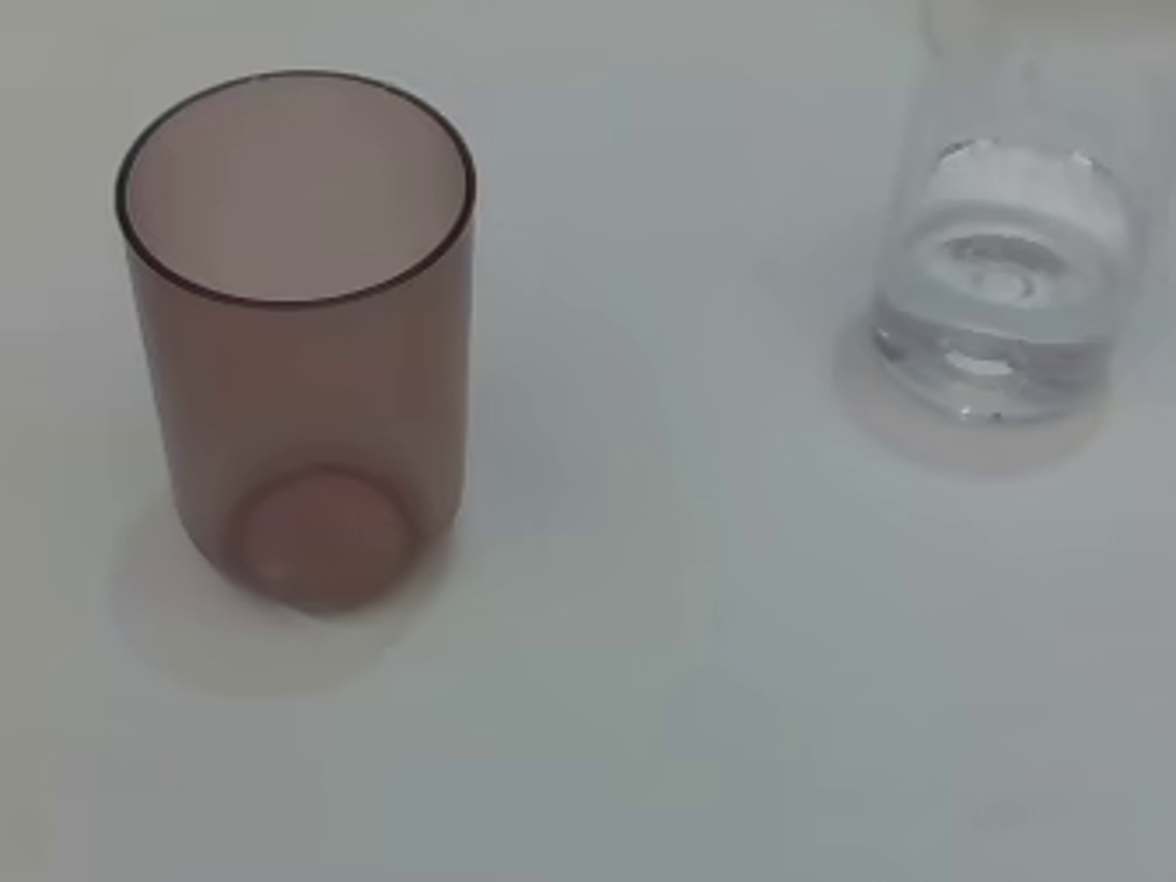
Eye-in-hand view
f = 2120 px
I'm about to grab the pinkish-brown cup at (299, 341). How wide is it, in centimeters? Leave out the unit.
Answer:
6.7
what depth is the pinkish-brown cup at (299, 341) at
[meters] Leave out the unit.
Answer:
0.407
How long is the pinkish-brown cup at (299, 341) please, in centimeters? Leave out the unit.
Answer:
11.2
